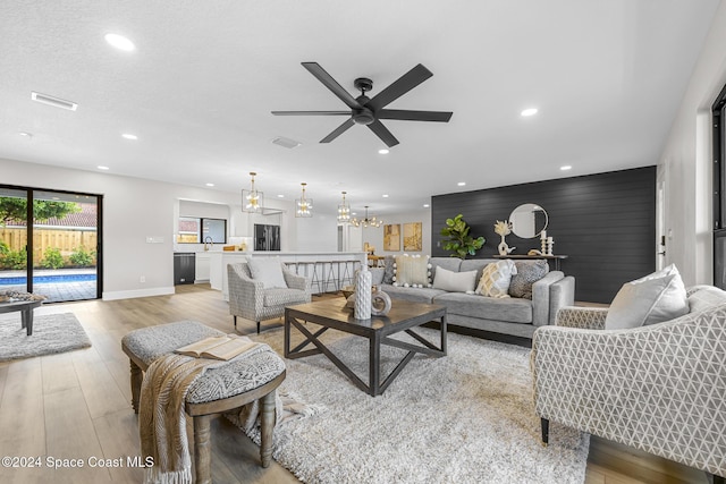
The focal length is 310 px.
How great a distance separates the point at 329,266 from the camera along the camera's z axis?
6.74 m

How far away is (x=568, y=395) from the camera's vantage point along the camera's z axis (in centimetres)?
144

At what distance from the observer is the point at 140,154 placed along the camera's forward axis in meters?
4.73

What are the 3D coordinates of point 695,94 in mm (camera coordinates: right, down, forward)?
(2584, -1144, 2402)

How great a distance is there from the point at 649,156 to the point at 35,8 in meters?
7.00

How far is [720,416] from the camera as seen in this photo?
3.70ft

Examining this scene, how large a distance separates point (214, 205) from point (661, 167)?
10280 millimetres

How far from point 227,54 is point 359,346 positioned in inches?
105

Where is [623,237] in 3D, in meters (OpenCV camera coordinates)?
(4.65, -0.08, 5.53)

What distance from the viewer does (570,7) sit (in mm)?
1805

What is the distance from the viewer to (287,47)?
85.7 inches

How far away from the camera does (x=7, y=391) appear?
84.6 inches

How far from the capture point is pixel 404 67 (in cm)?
238

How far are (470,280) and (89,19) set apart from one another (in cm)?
403

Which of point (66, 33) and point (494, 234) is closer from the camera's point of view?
point (66, 33)

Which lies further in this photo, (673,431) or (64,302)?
(64,302)

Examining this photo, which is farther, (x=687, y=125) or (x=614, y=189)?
(x=614, y=189)

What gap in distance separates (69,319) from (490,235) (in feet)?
25.2

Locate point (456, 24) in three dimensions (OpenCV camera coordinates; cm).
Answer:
(59, -137, 195)

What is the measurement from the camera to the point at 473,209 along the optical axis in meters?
7.52

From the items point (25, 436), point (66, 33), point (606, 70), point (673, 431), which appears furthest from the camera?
point (606, 70)

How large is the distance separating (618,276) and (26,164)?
10456 millimetres

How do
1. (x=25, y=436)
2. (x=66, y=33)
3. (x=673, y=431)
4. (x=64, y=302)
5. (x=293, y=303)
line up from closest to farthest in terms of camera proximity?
(x=673, y=431) → (x=25, y=436) → (x=66, y=33) → (x=293, y=303) → (x=64, y=302)
